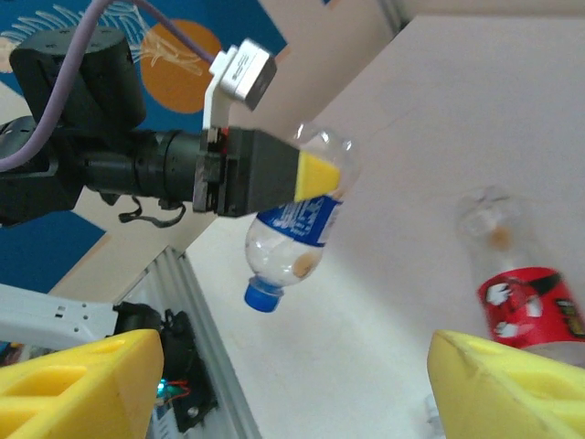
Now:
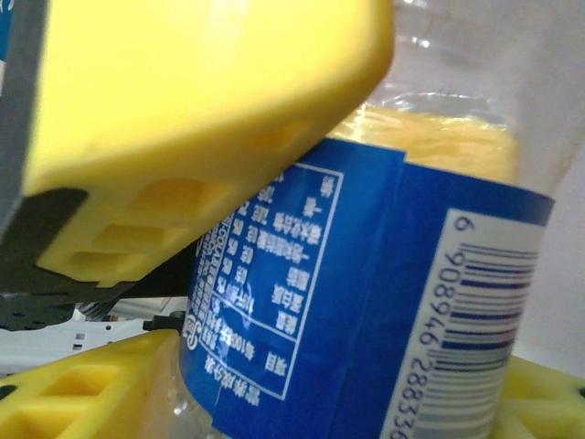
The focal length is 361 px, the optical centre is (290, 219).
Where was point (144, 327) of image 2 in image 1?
[114, 309]
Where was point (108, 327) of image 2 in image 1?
[83, 305]
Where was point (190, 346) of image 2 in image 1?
moved
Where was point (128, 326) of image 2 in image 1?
[100, 307]
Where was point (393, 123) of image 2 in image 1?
moved
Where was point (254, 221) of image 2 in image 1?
moved
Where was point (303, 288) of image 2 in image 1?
moved
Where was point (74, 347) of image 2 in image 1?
[57, 313]
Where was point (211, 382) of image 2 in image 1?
on the gripper
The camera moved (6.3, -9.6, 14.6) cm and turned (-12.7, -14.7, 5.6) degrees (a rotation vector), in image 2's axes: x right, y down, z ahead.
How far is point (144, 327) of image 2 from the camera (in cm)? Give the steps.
Same point in image 1: (114, 309)
Lens distortion: small
Corrected for the turn = (114, 309) rotated by (12.7, 14.7, -5.6) degrees = (226, 234)
Shift in y = 234 − 327 = -93 px
Pixels from centre = 234 − 219 = 15 px
Depth = (focal length × move down − pixels from centre × move ahead) ÷ shift = (361 × (-9.6) − 15 × 14.6) ÷ (-93) = (-3465.6 − 219) ÷ (-93) = -3684.6 ÷ (-93) = 39.6 cm
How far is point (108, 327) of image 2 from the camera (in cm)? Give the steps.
Same point in image 1: (83, 305)
Lens distortion: small
Corrected for the turn = (83, 305) rotated by (12.7, 14.7, -5.6) degrees = (201, 232)
Shift in y = 232 − 327 = -95 px
Pixels from centre = 232 − 219 = 13 px
Depth = (focal length × move down − pixels from centre × move ahead) ÷ shift = (361 × (-9.6) − 13 × 14.6) ÷ (-95) = (-3465.6 − 189.8) ÷ (-95) = -3655.4 ÷ (-95) = 38.5 cm
